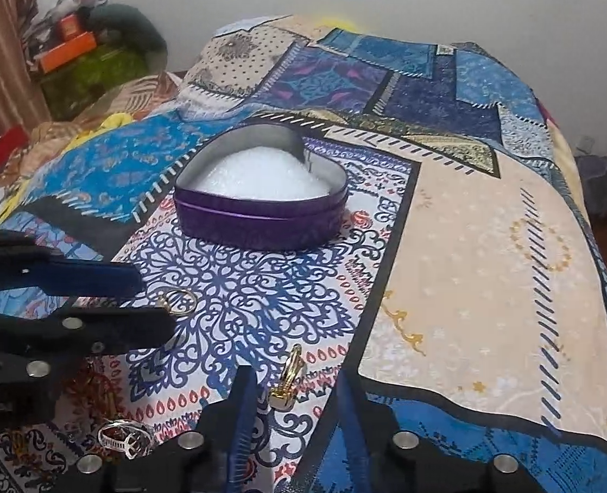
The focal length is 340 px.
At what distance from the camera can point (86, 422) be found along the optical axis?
0.11m

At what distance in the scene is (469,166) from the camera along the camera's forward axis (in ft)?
0.89

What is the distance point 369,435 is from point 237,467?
36 millimetres

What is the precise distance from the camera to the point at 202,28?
53.87 inches

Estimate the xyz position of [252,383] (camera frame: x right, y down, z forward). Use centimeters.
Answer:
(-1.7, 4.6, 10.6)

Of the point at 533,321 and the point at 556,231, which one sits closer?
the point at 533,321

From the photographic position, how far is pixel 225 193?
189mm

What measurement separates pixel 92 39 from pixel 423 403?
1.76m

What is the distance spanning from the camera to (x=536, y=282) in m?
0.18

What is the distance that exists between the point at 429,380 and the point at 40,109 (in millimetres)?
2097

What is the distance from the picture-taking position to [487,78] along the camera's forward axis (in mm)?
542

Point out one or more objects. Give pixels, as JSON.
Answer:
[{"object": "silver ring", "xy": [124, 438]}]

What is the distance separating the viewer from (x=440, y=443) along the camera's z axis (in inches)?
4.17

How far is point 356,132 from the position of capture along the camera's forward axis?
29.2cm

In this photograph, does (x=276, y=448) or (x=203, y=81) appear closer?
(x=276, y=448)

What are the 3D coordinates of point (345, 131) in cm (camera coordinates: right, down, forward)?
(3.8, -10.5, 29.3)

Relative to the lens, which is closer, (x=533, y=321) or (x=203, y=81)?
(x=533, y=321)

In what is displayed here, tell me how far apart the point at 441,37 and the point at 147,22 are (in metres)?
1.36
